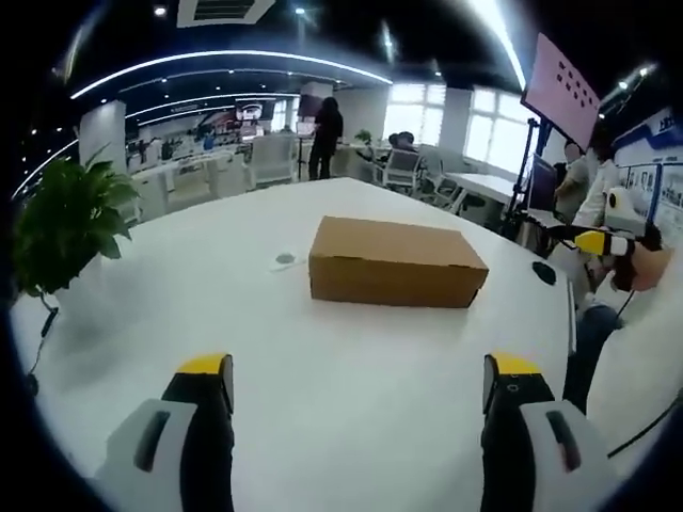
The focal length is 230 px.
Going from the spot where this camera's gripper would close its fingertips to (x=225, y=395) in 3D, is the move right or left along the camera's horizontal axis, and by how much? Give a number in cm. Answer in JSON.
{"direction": "left", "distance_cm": 5.3}

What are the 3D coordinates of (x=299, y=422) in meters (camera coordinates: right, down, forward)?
(-0.062, 0.184, 0.200)

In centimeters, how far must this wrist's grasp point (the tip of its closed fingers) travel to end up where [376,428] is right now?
16.3

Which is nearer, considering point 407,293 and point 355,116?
point 407,293

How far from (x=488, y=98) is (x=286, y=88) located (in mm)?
5189

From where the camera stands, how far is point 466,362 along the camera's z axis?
11.15 inches

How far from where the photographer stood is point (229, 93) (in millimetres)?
3928

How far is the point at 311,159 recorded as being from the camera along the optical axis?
307.0 centimetres

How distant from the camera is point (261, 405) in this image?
20.9 cm

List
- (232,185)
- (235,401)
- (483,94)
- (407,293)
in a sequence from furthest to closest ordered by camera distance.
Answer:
(483,94)
(232,185)
(407,293)
(235,401)

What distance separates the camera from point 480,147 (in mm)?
3674

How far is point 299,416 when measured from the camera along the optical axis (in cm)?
20.7

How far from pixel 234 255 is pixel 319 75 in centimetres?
599.1

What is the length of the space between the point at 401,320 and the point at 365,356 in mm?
95

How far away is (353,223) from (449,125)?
16.340ft

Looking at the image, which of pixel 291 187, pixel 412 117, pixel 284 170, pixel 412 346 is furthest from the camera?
pixel 412 117

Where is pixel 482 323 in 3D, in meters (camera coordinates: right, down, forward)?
(0.236, 0.117, 0.353)

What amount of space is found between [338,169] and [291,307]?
4.450 m

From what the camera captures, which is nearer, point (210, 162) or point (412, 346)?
point (412, 346)

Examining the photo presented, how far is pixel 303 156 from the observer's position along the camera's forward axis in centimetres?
352.9

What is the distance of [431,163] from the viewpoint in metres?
3.594

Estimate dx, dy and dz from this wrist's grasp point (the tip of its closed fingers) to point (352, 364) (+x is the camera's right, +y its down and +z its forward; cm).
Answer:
(0.1, 8.9, 15.4)

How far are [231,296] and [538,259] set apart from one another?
0.916 meters

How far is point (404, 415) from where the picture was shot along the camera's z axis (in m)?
0.217

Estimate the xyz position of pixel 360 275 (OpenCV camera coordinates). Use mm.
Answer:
(9, 24, 345)

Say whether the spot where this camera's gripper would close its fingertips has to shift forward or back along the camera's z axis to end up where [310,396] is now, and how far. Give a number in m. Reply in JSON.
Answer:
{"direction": "forward", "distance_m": 0.108}
